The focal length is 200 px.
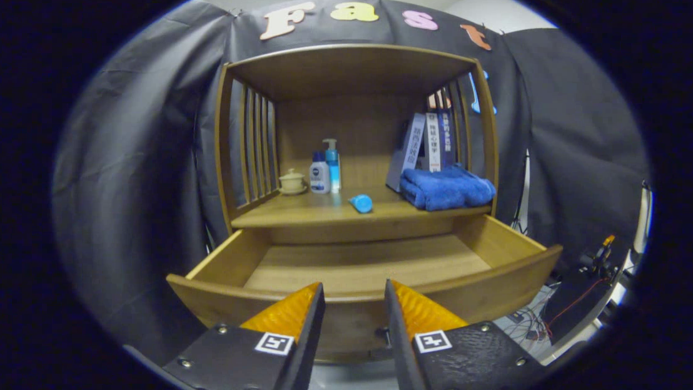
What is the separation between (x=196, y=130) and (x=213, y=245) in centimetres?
54.9

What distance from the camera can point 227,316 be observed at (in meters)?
0.170

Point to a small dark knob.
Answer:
(382, 333)

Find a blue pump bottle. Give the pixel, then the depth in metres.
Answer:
(333, 164), 0.606 metres

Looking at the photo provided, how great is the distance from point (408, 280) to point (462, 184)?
0.221m

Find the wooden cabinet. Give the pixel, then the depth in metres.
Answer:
(352,129), 0.654 metres

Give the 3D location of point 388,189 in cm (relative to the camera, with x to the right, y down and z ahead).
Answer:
(12.3, -2.0, 59.7)

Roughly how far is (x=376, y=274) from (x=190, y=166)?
75.3 centimetres

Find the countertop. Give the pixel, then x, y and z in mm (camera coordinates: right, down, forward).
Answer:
(302, 214), at (-85, 42, 386)

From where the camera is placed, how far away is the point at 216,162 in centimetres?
31.4

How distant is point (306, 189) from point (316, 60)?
45.8 cm

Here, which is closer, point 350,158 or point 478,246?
point 478,246

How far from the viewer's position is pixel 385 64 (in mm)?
386

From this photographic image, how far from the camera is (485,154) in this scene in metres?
0.342

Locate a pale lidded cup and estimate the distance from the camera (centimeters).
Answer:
(292, 181), 59.1 centimeters

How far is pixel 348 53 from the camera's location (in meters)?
0.332

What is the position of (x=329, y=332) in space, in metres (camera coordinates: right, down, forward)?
(-0.021, 0.169, 0.173)

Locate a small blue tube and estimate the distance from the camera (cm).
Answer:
(361, 203), 36.3 cm

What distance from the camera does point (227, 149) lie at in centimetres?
33.7

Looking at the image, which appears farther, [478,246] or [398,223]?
[398,223]

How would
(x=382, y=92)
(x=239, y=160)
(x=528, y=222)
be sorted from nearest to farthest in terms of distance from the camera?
(x=382, y=92) → (x=239, y=160) → (x=528, y=222)

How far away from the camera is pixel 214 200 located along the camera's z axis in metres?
0.667

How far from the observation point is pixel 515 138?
2.367ft
